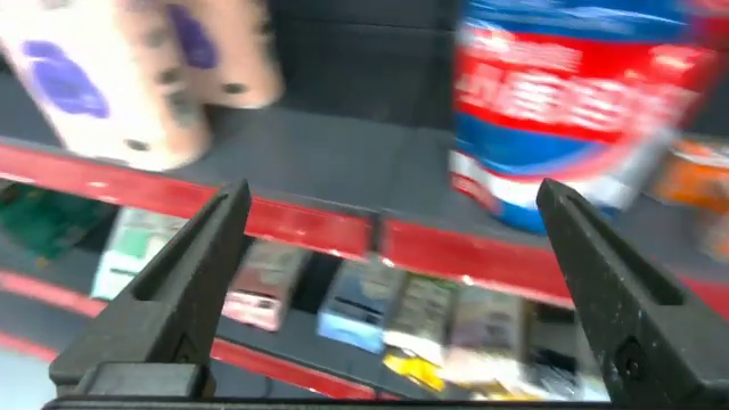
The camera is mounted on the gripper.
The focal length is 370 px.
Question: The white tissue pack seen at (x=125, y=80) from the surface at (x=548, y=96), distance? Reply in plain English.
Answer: About 308mm.

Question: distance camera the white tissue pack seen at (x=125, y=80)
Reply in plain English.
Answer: Maybe 293mm.

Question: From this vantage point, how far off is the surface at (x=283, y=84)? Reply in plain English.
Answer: Somewhere near 465mm.

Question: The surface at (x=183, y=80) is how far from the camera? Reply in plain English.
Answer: That's 338mm.

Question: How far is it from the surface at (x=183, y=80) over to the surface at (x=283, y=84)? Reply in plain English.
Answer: I get 146mm.

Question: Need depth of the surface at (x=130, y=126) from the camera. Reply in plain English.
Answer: The surface at (x=130, y=126) sits about 318mm away.

